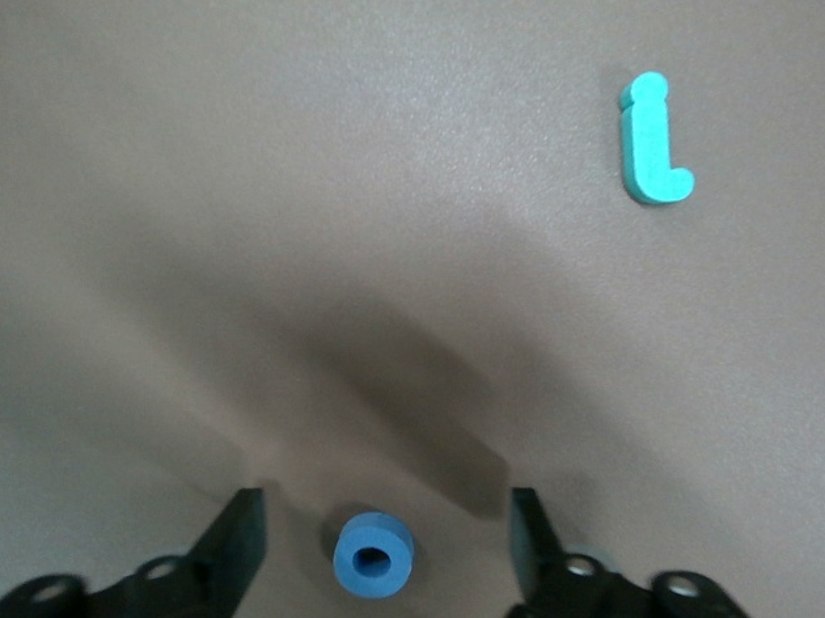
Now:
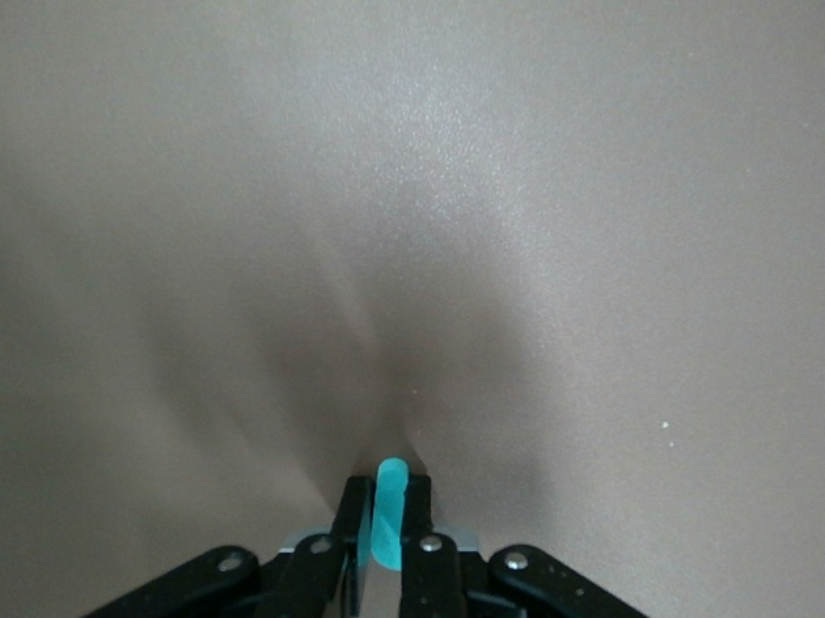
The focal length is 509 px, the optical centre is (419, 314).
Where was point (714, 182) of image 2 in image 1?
out of view
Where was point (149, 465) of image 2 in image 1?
[365, 210]
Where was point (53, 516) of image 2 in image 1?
[291, 306]
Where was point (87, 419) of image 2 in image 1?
[285, 188]
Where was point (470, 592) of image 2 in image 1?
on the gripper
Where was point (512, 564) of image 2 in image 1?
on the gripper
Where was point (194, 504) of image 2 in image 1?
[425, 235]
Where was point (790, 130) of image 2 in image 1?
out of view
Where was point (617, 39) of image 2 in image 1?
out of view
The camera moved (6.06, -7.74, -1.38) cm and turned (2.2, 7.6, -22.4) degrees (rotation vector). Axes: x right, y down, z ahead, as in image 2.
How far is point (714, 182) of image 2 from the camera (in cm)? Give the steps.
Match in image 1: out of view, so can't triangulate
Estimated depth ≈ 14.7 cm
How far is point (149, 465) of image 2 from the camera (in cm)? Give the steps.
Match in image 1: (365, 210)
Lens distortion: small
Corrected for the turn = (365, 210) rotated by (-2.2, -7.6, 22.4) degrees = (339, 202)
Disparity in y = 202 − 465 = -263 px
Pixels from centre = 202 − 314 = -112 px
Depth = (focal length × move down − pixels from centre × move ahead) / disparity = (509 × (-7.74) − (-112) × (-1.38)) / (-263) = (-3939.66 − 154.56) / (-263) = -4094.22 / (-263) = 15.6 cm
